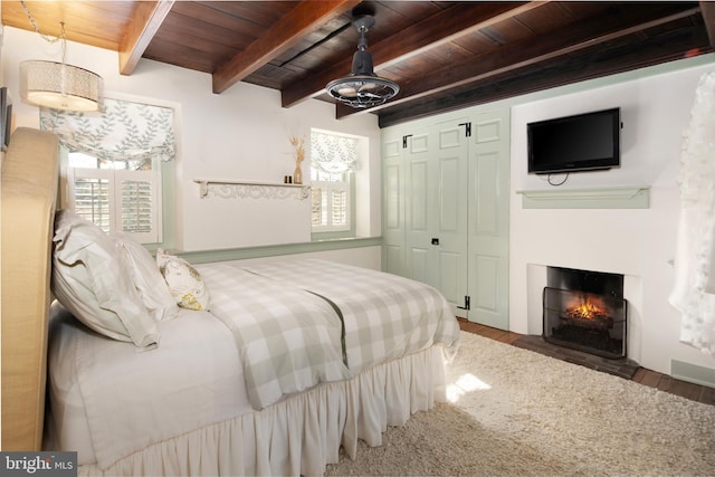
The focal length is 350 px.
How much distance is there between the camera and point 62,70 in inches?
92.1

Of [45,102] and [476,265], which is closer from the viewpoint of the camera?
[45,102]

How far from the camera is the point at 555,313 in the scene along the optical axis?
3330 mm

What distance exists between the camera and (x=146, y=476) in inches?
49.4

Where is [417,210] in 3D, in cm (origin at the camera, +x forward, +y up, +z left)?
(443, 35, -75)

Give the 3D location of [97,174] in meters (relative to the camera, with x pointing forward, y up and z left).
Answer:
(2.94, 0.53, 2.16)

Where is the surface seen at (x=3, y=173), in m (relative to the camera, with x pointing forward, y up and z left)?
(1.11, 0.20, 1.11)

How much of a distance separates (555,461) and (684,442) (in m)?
0.76

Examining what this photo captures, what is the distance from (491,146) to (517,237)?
978mm

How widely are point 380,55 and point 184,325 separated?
7.94ft

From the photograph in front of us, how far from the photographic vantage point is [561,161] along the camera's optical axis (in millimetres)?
3115

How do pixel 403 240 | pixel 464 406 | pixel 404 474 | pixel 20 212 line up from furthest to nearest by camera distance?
pixel 403 240
pixel 464 406
pixel 404 474
pixel 20 212

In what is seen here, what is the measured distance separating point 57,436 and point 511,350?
3063 millimetres

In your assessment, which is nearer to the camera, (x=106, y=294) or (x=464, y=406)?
(x=106, y=294)

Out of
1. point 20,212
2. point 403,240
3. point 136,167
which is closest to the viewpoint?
point 20,212

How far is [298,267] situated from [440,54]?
7.24 ft

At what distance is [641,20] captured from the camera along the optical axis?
2.26m

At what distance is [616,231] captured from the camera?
2908 millimetres

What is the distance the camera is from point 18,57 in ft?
8.20

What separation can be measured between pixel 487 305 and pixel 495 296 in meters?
0.14

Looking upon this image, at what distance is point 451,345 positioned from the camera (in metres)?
2.22

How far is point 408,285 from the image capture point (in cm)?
220

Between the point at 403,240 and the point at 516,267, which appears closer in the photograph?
the point at 516,267
